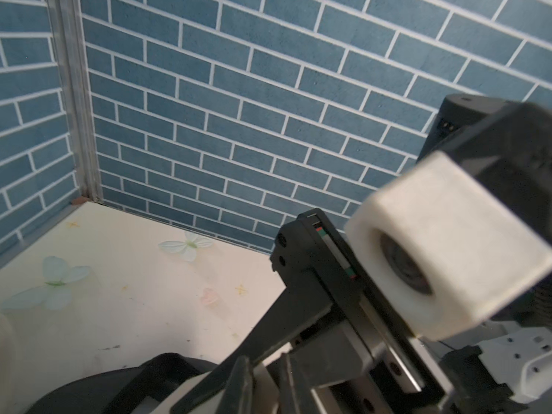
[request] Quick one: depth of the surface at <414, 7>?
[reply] roughly 40.6 centimetres
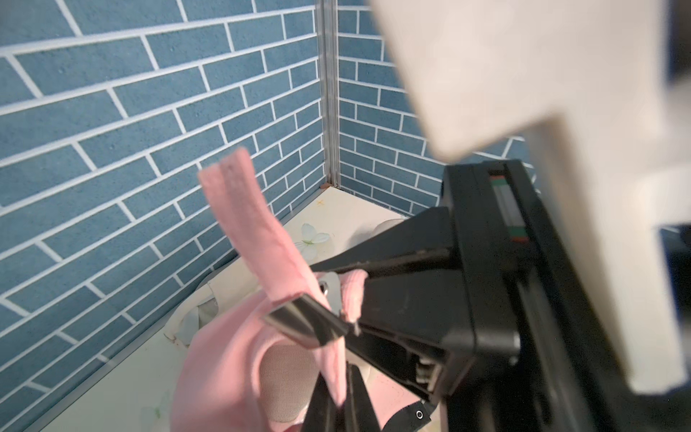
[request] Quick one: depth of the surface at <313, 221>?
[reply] roughly 61.9 centimetres
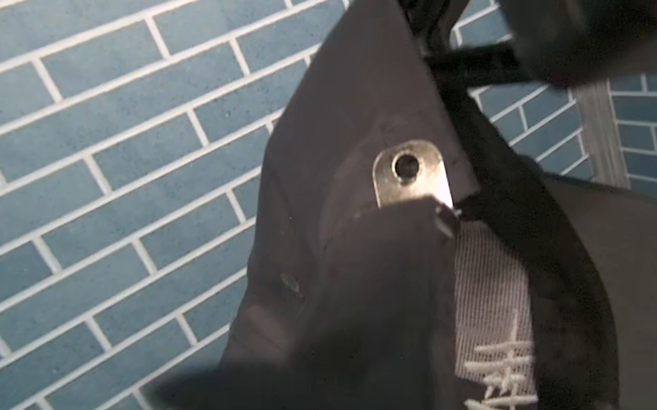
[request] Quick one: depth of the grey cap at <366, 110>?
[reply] roughly 11.1 centimetres
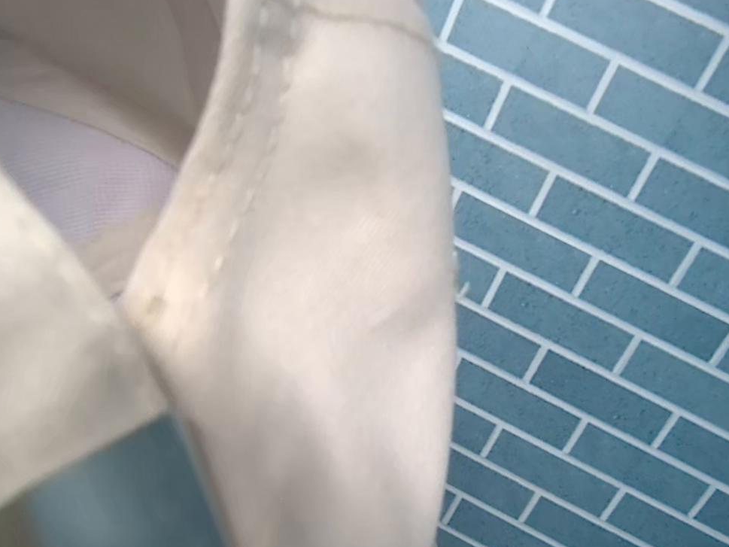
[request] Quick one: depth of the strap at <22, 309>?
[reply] roughly 5.4 centimetres
